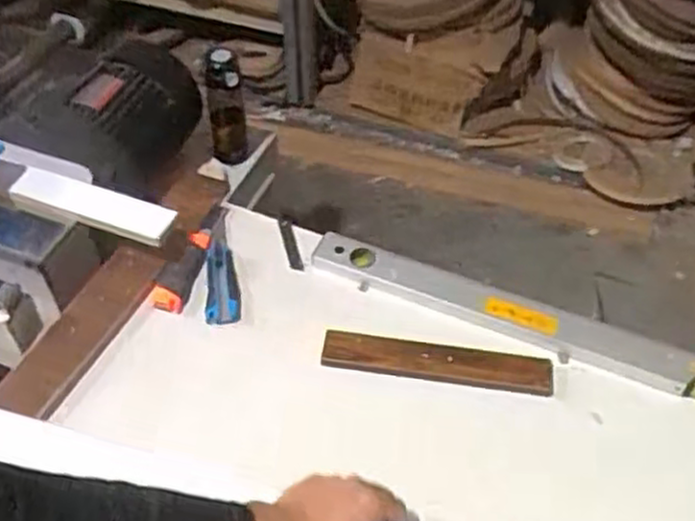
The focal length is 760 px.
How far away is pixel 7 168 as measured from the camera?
98.8cm

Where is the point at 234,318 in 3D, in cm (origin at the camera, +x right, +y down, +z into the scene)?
(-14.1, 7.3, 92.9)

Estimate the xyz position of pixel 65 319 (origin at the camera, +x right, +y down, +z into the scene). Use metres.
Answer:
(-0.354, 0.075, 0.932)

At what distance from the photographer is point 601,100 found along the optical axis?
2569 millimetres

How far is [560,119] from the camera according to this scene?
2562mm

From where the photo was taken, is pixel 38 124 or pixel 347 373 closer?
pixel 347 373

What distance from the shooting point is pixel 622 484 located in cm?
84.6

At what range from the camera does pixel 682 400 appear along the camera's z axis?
86.2 cm

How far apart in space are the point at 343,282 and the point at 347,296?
26 millimetres

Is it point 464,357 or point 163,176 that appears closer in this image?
point 464,357

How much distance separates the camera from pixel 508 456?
0.862 meters

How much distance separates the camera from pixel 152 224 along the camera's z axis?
0.954m

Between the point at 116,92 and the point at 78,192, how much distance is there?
0.342 meters

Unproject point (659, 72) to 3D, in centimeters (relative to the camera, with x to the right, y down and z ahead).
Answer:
(97.5, -58.3, 245.5)

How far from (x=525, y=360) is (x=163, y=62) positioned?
890 millimetres

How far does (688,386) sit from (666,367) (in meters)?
0.030

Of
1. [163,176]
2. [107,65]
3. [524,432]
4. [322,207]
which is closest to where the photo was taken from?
[524,432]

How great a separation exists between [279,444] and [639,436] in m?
0.411

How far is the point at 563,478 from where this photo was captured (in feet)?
2.802

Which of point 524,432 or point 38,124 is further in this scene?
point 38,124

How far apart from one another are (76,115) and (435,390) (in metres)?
0.763

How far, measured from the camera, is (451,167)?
248.5cm

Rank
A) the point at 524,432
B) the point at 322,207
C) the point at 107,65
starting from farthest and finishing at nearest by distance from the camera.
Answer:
the point at 322,207 > the point at 107,65 > the point at 524,432
